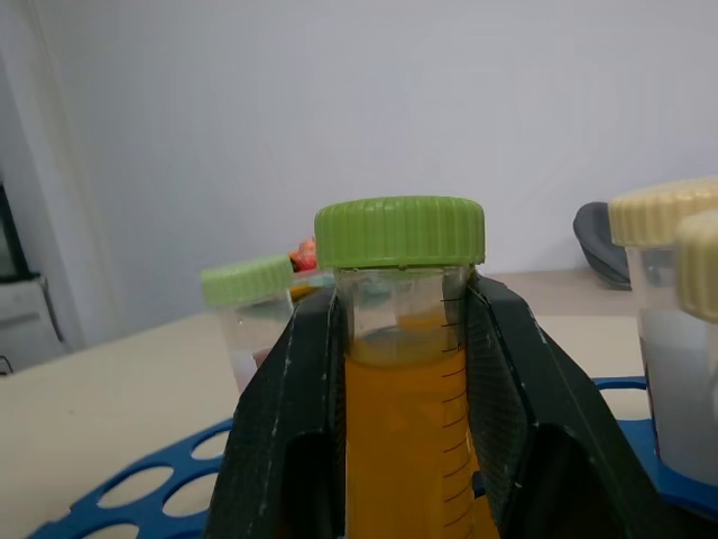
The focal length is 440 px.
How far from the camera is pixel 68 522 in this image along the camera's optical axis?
5.22 inches

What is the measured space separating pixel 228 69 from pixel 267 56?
93 mm

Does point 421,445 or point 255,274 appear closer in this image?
point 421,445

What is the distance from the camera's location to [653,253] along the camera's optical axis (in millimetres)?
117

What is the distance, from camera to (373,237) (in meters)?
0.077

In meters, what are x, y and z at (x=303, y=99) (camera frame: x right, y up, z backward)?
(-0.085, 0.288, -0.766)

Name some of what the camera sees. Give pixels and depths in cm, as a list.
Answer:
- green-capped yellow tube [397,370]: 8.2 cm

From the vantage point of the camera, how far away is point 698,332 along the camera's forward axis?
108 millimetres

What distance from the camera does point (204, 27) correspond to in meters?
0.832

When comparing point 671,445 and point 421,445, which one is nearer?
point 421,445

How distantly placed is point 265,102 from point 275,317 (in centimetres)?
72.4

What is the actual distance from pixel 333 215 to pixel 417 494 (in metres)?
0.055

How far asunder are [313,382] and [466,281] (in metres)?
0.038

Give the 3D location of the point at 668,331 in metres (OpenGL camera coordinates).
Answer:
(0.083, -0.017, -0.116)

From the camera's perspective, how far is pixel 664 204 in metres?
0.110

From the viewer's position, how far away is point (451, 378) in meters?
0.084

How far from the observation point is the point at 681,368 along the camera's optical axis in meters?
0.114

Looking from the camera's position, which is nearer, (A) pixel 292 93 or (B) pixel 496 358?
(B) pixel 496 358
